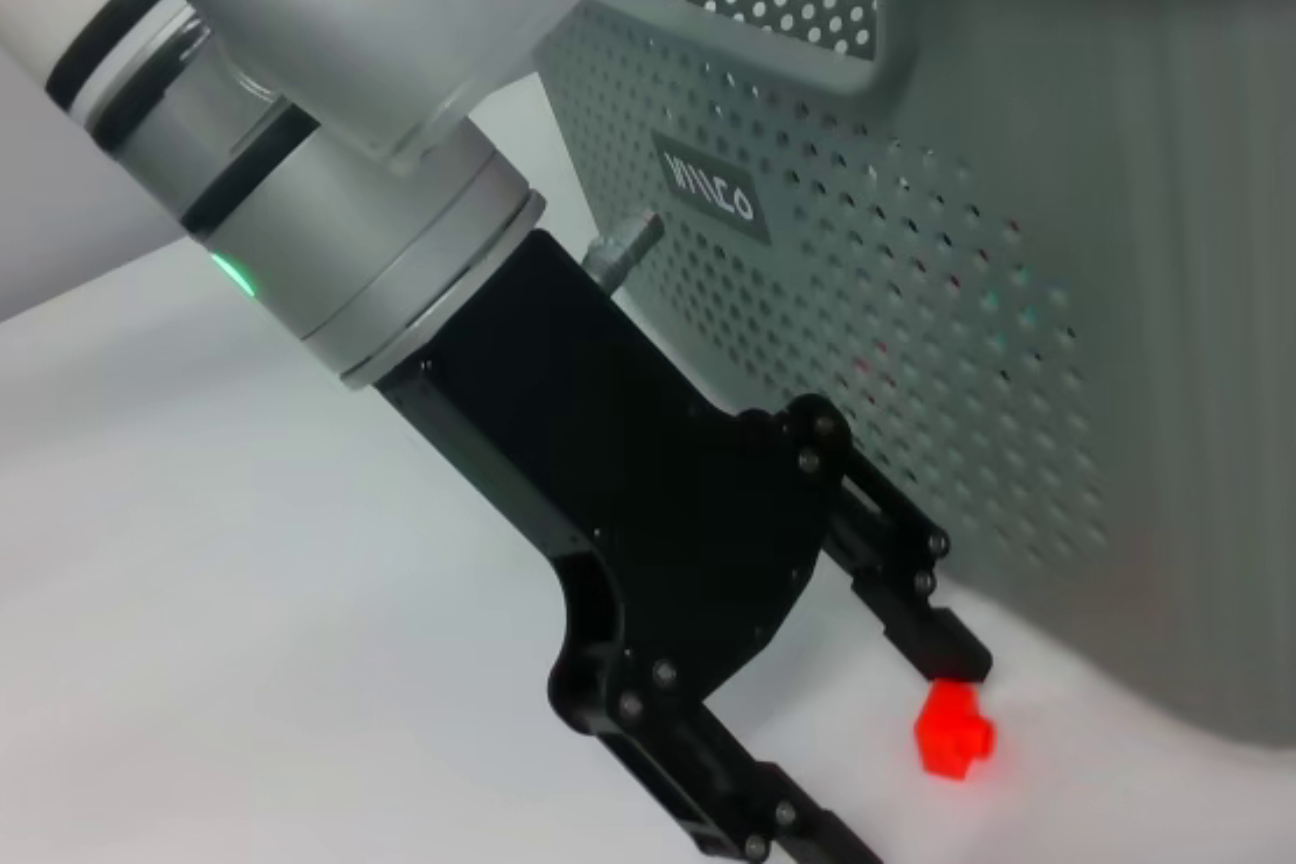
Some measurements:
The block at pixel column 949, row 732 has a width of 17 mm.
